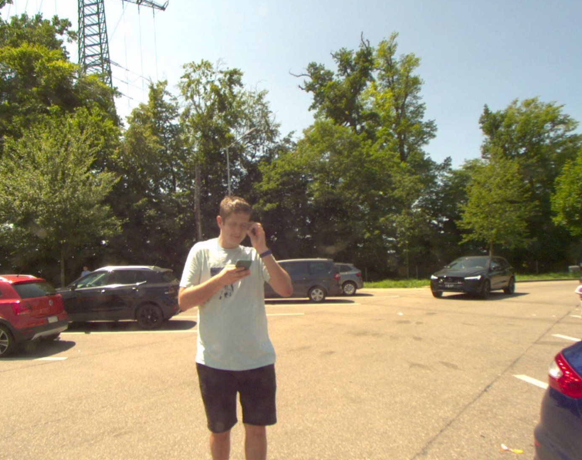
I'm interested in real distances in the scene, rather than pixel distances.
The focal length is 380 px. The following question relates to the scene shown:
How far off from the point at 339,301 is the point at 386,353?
9057 millimetres

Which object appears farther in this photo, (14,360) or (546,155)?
(546,155)

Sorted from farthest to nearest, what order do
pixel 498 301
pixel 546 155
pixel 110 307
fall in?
pixel 546 155 > pixel 498 301 > pixel 110 307

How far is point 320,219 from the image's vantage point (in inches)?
1130

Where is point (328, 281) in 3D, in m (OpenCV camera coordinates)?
(1.30, 1.98, 14.85)

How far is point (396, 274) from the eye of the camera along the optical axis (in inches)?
1454

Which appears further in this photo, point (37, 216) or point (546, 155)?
point (546, 155)

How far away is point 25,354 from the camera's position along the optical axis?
22.2 feet

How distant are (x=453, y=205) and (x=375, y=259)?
30.8 ft

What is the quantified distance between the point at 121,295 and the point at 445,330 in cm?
778

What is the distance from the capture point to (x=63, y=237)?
15809 mm

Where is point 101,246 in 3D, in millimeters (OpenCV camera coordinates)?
(-11029, 883, 20742)

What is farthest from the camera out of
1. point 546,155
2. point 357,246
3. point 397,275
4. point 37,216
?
point 546,155

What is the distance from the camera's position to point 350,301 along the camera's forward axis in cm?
1615

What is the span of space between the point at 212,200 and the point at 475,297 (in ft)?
61.6

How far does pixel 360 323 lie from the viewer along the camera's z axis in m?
10.4

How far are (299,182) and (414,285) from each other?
33.5 ft

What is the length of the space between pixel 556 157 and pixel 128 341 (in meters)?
45.6

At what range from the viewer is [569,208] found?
2939 centimetres

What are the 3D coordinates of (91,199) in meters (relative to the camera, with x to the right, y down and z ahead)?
(-8.53, -1.35, 15.43)

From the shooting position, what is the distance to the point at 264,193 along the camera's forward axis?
89.6 ft

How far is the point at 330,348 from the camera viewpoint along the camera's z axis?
7.49m

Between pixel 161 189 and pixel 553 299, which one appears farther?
pixel 161 189
